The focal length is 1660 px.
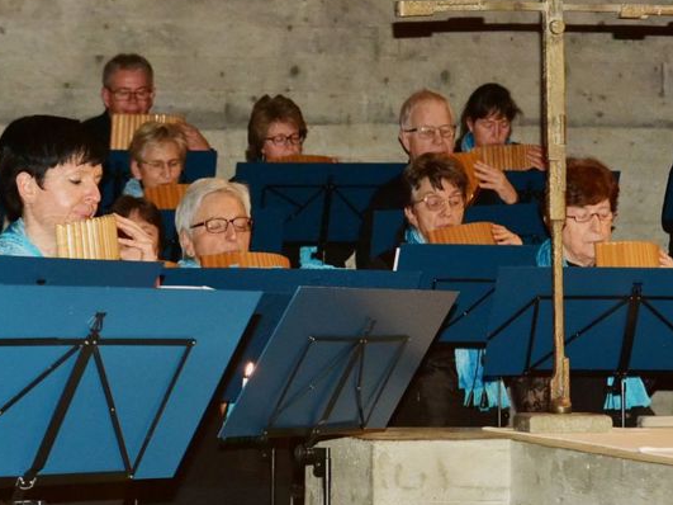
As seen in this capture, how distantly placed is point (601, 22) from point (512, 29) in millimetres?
552

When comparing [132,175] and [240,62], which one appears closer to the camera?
[132,175]

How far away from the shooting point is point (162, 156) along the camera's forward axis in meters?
7.27

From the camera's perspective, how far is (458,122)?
1000cm

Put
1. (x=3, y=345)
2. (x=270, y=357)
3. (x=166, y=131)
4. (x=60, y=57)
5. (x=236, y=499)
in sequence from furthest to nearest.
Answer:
1. (x=60, y=57)
2. (x=166, y=131)
3. (x=236, y=499)
4. (x=270, y=357)
5. (x=3, y=345)

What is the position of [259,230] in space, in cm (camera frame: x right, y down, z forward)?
(-32, -9, 678)

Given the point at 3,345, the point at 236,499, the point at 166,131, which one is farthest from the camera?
the point at 166,131

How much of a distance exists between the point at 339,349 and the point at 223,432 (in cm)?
36

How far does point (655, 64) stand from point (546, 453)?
655 cm

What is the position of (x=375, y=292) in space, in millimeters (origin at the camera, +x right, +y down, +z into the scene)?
(97, 99, 4118)

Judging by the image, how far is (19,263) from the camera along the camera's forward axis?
149 inches

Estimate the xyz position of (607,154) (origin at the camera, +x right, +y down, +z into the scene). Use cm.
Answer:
(165, -60, 1023)

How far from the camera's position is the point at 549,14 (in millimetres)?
4530

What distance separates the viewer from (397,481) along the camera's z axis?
445 centimetres

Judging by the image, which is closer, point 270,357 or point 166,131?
point 270,357

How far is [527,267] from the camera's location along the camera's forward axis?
5.43m

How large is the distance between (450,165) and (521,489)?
2.79 metres

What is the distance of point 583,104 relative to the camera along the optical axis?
10.3 m

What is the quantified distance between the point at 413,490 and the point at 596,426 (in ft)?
1.67

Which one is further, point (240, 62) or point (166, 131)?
point (240, 62)

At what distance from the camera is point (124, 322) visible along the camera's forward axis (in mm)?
3322

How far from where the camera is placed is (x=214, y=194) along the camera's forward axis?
602 cm

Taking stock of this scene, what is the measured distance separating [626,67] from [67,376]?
297 inches
